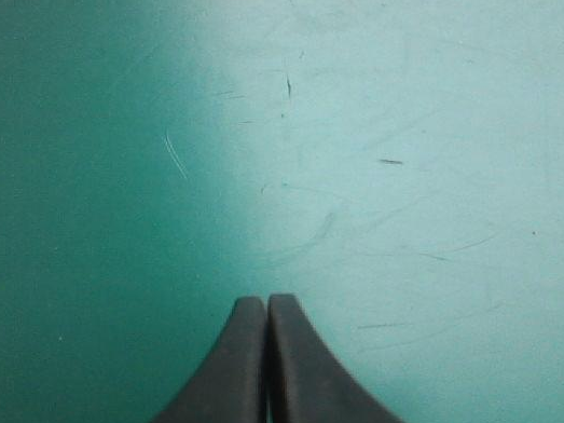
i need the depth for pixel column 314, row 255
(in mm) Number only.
194
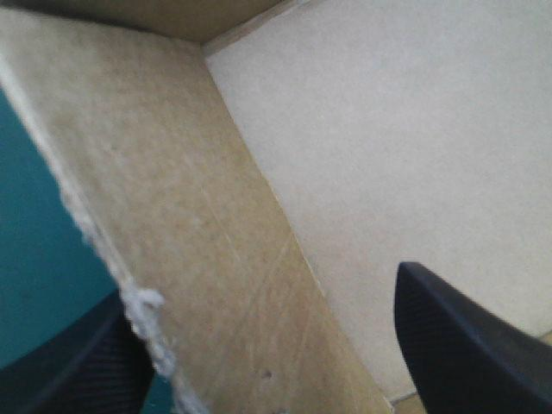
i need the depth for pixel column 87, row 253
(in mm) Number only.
192
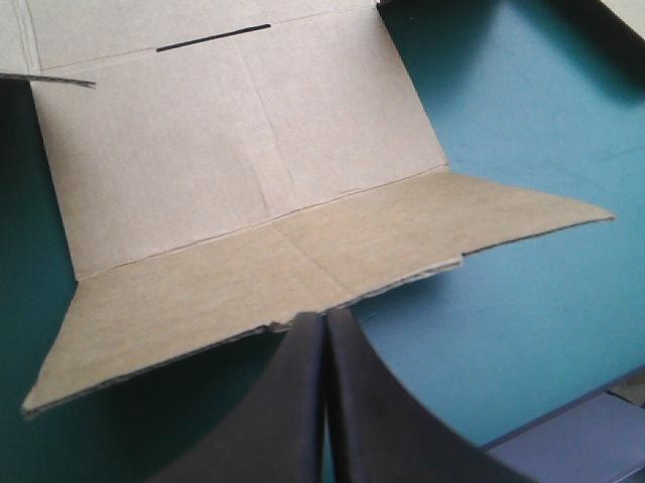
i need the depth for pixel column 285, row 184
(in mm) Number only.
222
